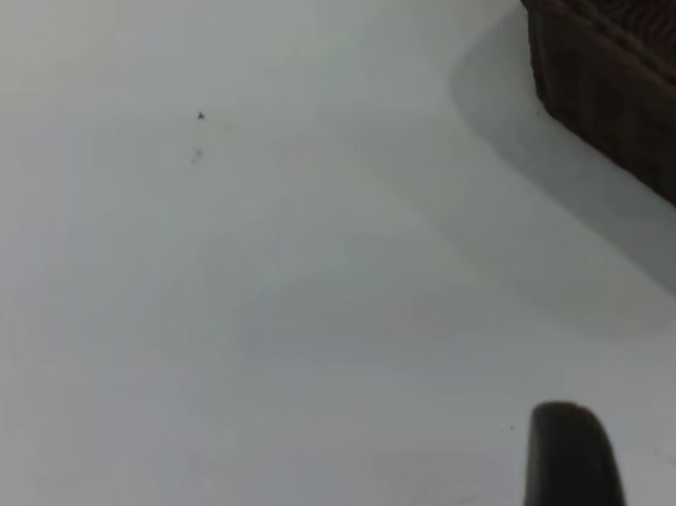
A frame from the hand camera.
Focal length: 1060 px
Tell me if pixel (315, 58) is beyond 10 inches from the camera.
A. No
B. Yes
B

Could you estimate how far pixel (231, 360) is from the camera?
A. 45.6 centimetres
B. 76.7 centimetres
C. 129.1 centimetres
A

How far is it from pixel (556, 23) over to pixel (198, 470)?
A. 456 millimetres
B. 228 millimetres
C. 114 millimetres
B

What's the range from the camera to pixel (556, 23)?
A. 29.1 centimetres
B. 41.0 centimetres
B

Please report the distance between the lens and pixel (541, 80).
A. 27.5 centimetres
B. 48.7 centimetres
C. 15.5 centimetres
B

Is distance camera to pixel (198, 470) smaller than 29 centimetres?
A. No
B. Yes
A

